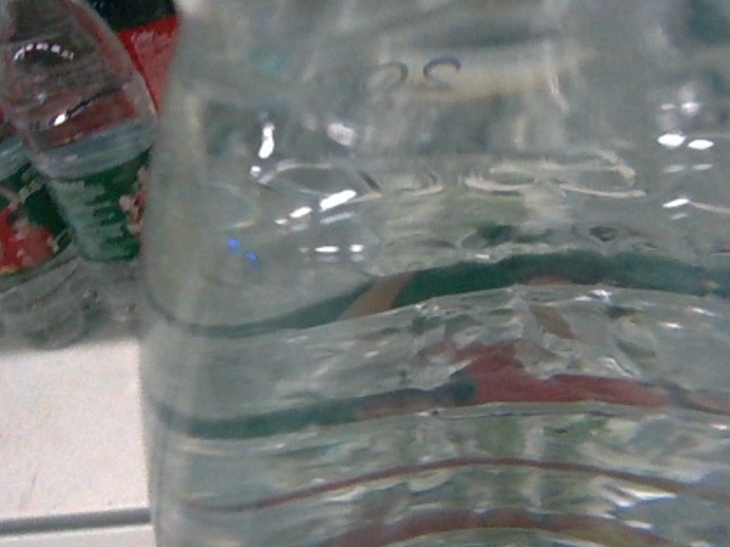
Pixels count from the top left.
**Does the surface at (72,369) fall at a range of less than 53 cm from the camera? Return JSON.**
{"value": true}

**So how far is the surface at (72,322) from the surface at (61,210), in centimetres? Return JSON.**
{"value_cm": 7.6}

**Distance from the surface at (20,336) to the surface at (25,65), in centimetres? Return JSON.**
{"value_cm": 18.2}

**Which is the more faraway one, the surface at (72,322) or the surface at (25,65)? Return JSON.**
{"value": "surface at (72,322)"}

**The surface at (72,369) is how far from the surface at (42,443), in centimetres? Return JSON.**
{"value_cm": 5.0}

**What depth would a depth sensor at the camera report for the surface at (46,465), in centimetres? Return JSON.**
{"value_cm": 36.5}

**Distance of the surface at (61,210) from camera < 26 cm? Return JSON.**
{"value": false}

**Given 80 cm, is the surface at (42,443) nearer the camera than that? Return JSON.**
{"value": true}

